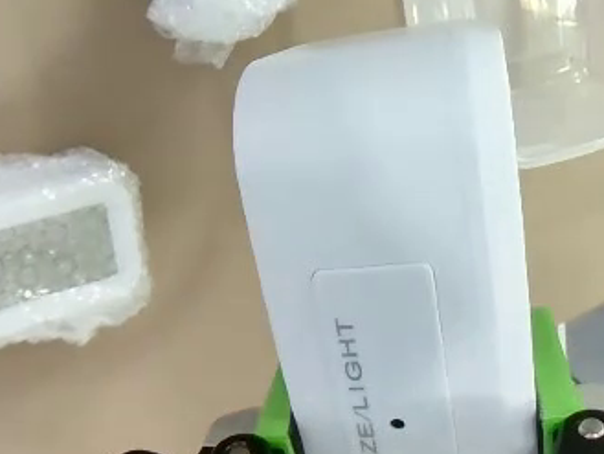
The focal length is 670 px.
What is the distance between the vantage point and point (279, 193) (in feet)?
0.345

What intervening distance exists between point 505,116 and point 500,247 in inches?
0.79

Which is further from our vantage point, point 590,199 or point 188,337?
point 590,199

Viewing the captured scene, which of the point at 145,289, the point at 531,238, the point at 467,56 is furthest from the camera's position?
the point at 531,238

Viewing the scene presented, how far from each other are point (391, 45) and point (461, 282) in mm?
38

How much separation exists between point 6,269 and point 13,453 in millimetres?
163

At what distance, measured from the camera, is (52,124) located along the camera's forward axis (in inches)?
14.24

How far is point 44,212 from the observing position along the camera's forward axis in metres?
0.317

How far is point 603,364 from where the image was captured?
1951mm

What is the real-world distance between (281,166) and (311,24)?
0.321 meters

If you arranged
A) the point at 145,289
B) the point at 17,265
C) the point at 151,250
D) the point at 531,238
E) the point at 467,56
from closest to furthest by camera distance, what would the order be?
1. the point at 467,56
2. the point at 17,265
3. the point at 145,289
4. the point at 151,250
5. the point at 531,238

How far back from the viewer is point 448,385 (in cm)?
10.8

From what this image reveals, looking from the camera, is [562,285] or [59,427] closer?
[59,427]

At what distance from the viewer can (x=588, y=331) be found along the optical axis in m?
1.883

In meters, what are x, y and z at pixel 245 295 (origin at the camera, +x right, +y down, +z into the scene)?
(-0.038, 0.044, 0.435)

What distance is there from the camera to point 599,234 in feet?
1.803

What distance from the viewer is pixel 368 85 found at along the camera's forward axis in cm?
9.7

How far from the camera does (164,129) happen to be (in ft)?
1.272

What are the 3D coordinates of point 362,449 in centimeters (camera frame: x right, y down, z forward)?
(1.0, 4.1, 11.7)

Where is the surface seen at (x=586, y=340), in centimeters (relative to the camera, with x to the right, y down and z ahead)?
(85.2, 36.1, 188.5)

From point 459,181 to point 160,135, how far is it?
1.028 ft

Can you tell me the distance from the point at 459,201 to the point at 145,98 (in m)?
0.312

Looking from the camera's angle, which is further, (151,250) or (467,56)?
(151,250)
